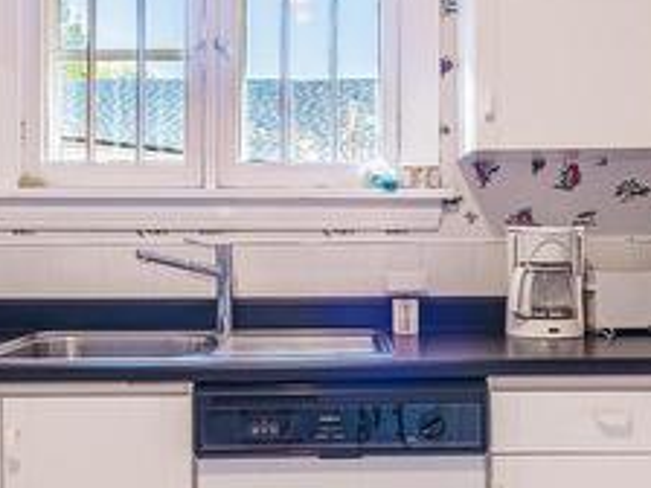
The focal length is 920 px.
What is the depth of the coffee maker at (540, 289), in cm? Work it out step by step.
Edges: (545, 226), (545, 339)
Physical size ≈ 27.4 cm
Size in the image = 339 − 226 = 113 px
Depth = focal length × physical size / size in the image = 920 × 27.4 / 113 = 223.1 cm
